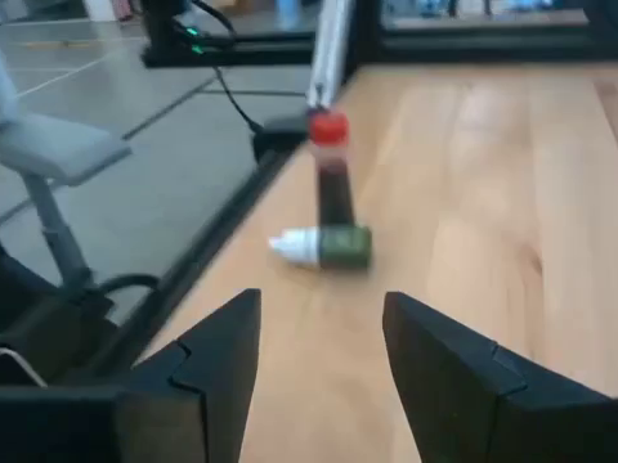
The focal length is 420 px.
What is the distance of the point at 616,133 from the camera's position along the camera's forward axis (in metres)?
0.28

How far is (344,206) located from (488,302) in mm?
74

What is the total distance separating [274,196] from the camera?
25.7cm

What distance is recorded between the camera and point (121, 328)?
17.6 centimetres

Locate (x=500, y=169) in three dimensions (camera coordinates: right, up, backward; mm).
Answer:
(115, 38, -257)

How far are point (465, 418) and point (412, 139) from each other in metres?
0.26

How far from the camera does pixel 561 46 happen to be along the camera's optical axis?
1.226ft

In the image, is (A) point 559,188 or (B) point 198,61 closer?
(A) point 559,188

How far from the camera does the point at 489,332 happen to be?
6.45 inches

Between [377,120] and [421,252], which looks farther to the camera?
[377,120]

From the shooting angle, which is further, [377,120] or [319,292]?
[377,120]

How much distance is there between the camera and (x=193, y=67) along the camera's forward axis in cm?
49.5

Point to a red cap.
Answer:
(328, 127)

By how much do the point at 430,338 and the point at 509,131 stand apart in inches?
10.21

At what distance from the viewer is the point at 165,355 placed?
6.8cm

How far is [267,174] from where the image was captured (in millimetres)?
278

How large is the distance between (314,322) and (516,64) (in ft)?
1.15

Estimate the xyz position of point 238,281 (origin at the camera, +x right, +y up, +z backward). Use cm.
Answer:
(-3.4, -2.4, -19.9)
